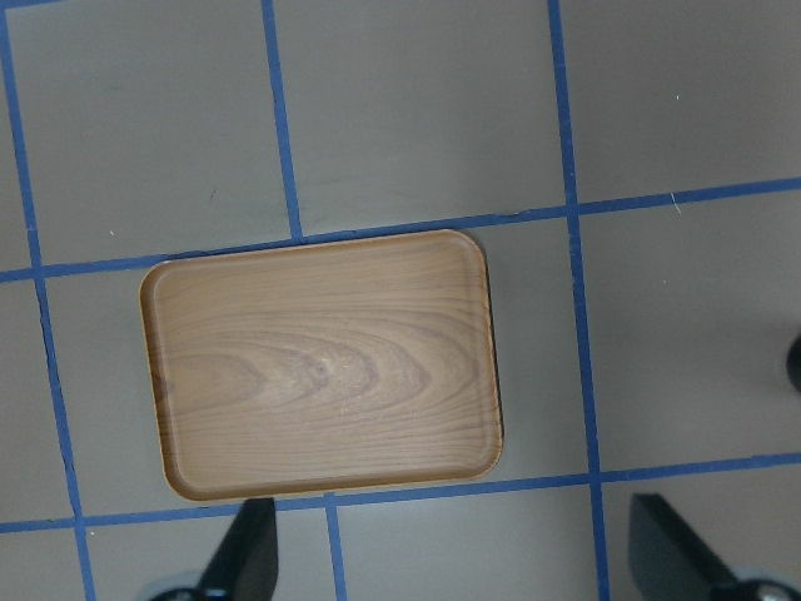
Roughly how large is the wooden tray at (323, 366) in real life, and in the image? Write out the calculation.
True size ≈ 31.2 cm
Edge pixels: (152, 387), (492, 350)
Size in the image = √((492 − 152)² + (387 − 350)²) = 342 px
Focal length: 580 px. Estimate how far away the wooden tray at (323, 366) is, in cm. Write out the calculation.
Depth = focal length × true size / size in the image = 580 × 31.2 / 342 = 52.9 cm
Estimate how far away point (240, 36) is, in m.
0.51
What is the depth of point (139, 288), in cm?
52.1
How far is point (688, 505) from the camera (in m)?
0.52
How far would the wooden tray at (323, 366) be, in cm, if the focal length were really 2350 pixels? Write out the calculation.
Depth = focal length × true size / size in the image = 2350 × 31.2 / 342 = 214.4 cm
